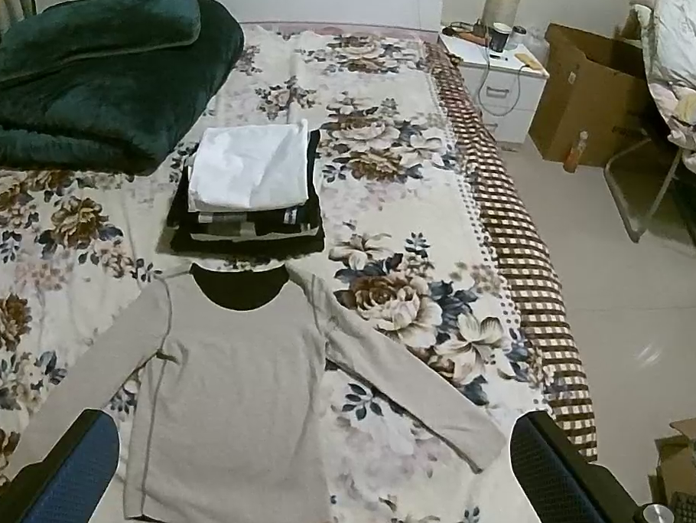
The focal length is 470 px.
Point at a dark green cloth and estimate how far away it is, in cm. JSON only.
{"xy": [107, 25], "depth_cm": 108.9}
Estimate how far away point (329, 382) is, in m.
0.744
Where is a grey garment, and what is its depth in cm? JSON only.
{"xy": [226, 440], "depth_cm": 68.2}
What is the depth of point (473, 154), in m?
1.139
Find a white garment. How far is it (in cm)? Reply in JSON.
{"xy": [251, 167], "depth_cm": 83.8}
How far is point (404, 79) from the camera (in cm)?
139.0
